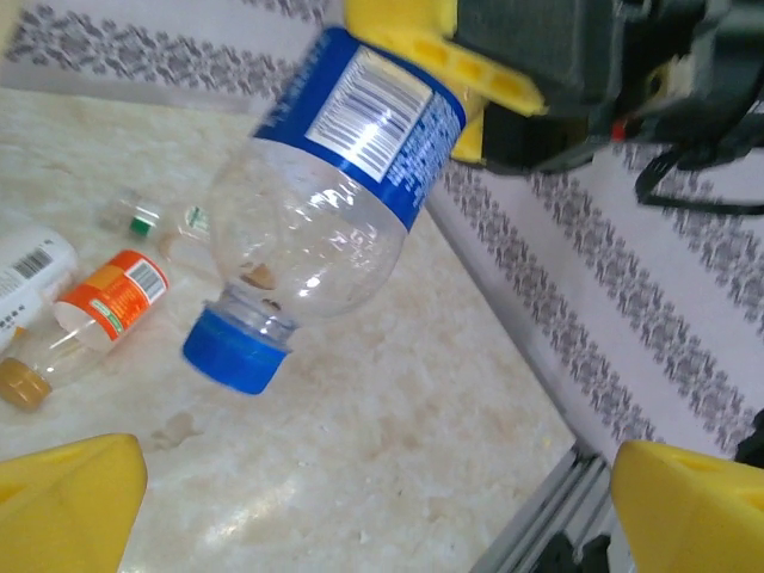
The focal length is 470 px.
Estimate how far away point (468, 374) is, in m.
0.715
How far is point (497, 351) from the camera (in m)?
0.791
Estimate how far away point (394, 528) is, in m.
0.502
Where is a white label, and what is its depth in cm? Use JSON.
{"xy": [375, 104], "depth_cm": 13.9}
